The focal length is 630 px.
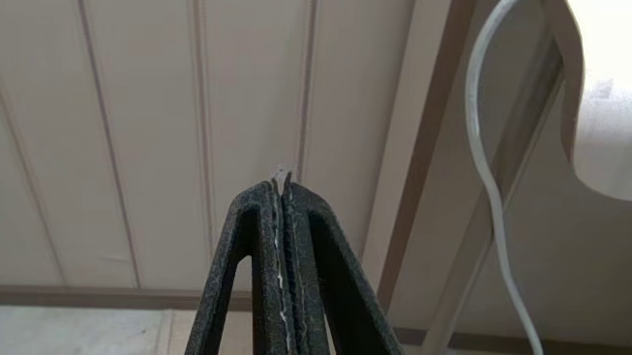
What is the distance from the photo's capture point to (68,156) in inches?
29.28

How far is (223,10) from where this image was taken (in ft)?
2.096

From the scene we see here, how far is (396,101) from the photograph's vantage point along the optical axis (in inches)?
28.51

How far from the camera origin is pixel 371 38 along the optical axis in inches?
26.58

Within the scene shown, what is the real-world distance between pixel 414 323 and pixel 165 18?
24.12 inches

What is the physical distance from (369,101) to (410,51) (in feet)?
0.297

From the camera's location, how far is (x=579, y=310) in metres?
0.959

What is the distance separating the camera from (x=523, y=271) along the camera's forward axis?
2.957 ft

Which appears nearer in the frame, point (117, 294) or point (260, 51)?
point (260, 51)

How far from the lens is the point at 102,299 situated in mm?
922

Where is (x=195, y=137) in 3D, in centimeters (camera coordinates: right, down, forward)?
(-14.6, -4.7, 74.4)

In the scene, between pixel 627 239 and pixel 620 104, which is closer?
pixel 620 104

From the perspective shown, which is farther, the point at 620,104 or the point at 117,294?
the point at 117,294

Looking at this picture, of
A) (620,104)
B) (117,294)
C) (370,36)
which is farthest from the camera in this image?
(117,294)

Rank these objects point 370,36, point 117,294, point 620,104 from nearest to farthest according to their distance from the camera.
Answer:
point 620,104 < point 370,36 < point 117,294

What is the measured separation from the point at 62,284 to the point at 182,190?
0.923ft

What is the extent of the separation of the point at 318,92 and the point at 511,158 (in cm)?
29.8

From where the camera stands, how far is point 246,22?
651 mm

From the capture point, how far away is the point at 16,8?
61.2 cm

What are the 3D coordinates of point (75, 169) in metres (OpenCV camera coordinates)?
(-0.302, -0.010, 0.759)

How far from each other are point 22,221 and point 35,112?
0.191m

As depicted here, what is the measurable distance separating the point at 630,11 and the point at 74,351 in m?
0.813

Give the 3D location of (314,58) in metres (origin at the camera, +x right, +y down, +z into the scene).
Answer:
(-0.005, -0.125, 0.686)
